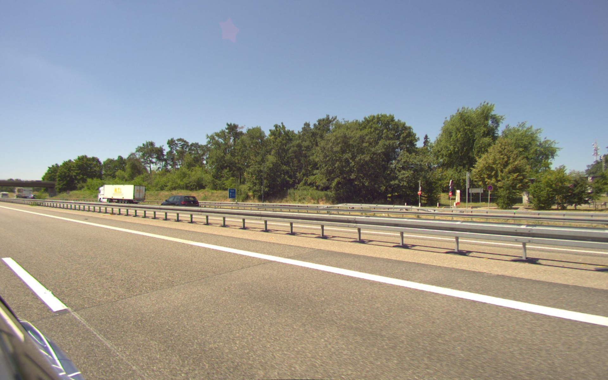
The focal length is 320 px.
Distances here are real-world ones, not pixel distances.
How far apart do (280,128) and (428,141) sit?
37.0 m

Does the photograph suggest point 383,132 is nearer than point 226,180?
Yes

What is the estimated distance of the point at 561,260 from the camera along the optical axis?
6.41 meters

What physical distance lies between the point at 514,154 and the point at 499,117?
24.4 metres

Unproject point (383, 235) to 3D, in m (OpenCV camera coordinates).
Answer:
(2.86, 1.54, 10.75)

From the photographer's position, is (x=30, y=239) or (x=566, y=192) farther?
(x=566, y=192)

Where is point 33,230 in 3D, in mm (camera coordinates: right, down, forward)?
(-10692, 1602, 12683)

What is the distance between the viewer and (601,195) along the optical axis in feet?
105

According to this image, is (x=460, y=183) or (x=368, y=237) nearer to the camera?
(x=368, y=237)

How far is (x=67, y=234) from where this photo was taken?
439 inches

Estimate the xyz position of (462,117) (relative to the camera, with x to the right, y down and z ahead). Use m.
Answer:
(31.22, -13.19, 60.36)

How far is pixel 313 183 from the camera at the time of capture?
213 feet

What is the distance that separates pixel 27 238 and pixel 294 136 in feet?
206

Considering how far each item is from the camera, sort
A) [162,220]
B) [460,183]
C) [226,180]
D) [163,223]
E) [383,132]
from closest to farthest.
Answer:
[163,223], [162,220], [383,132], [460,183], [226,180]

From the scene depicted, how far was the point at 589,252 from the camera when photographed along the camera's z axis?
763 centimetres

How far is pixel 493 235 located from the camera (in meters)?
6.61

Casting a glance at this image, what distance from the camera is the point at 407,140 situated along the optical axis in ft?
169

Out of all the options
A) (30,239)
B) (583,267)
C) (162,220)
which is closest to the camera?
(583,267)

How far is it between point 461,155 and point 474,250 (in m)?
62.5

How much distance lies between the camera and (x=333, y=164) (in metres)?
55.7

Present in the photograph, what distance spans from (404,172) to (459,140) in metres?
25.8

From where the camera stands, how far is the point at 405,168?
50630 millimetres

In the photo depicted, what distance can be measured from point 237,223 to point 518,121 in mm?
69981
